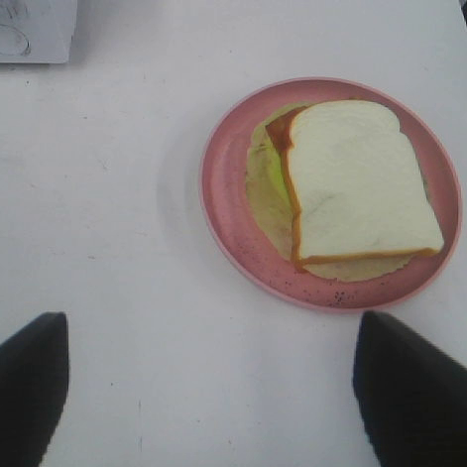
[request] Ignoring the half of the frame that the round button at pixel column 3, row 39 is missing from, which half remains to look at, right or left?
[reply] left
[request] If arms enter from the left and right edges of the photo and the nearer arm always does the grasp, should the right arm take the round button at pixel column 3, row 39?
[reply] no
